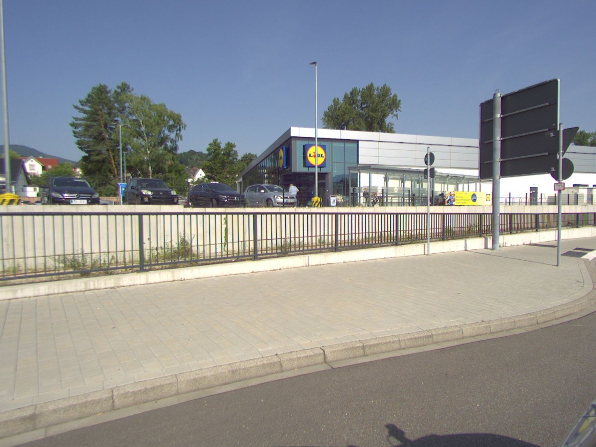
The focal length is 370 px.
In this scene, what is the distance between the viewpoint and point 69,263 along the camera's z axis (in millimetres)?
11133

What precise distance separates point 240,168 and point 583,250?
70216 millimetres

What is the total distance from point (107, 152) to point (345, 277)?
252 feet

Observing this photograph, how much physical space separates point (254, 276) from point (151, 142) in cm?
7117

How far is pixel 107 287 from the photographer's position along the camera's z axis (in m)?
6.59

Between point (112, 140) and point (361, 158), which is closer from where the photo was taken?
point (361, 158)

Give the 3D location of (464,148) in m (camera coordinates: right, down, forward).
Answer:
(17.27, -7.47, 37.89)

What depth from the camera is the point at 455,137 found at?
37489mm

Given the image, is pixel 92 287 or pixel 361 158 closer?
pixel 92 287

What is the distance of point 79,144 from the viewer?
227 ft

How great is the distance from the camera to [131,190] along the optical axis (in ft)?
49.7

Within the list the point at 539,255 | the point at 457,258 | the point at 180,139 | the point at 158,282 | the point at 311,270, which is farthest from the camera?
the point at 180,139

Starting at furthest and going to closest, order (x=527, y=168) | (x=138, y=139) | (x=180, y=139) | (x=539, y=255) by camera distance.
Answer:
(x=180, y=139) → (x=138, y=139) → (x=527, y=168) → (x=539, y=255)

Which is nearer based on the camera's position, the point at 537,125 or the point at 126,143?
the point at 537,125

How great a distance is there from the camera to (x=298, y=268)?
8702mm

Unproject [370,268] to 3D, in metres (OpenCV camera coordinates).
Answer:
(1.73, 1.04, 8.83)

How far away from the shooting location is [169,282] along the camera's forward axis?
7.07m

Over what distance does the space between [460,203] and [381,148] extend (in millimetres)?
9963

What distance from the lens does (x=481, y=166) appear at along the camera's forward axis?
47.1 ft

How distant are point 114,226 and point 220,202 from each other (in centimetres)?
462

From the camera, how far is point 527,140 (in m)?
12.6

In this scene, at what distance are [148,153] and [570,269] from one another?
74685 mm

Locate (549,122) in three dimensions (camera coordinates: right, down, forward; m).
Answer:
(8.21, -3.16, 11.82)
